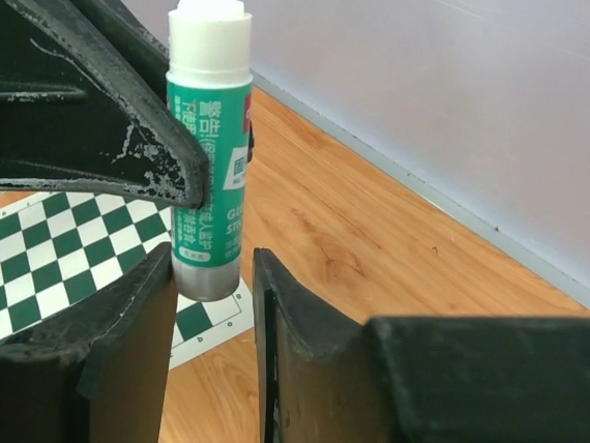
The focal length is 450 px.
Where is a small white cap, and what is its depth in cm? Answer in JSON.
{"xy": [209, 21], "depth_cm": 8.8}
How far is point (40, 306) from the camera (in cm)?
55.6
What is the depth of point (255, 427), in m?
0.448
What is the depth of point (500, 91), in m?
0.445
